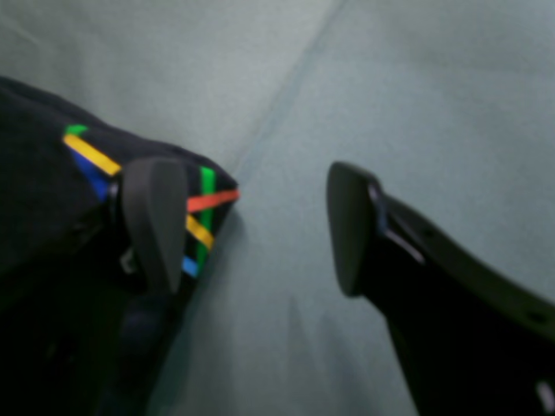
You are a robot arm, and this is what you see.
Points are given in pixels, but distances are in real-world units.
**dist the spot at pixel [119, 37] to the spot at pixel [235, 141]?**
0.112 m

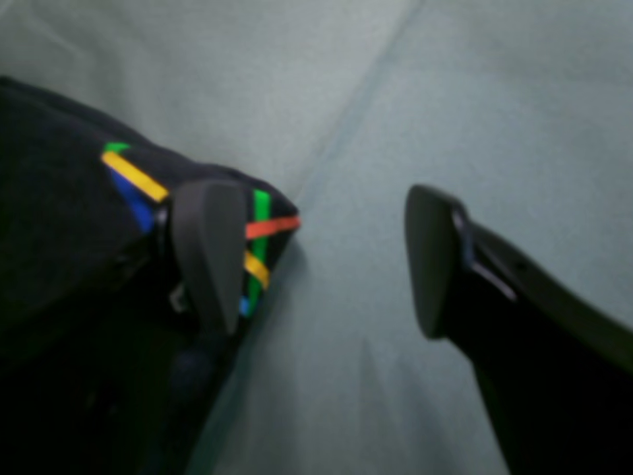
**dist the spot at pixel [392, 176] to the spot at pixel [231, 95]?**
0.103 m

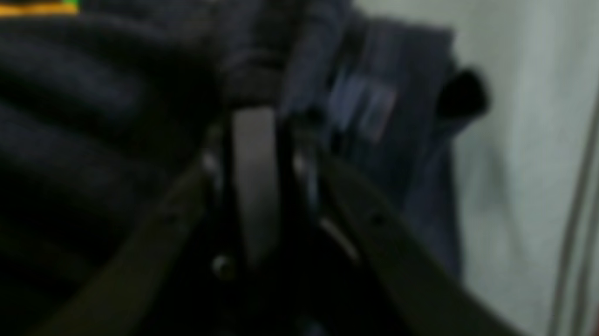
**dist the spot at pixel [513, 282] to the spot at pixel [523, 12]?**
0.113 m

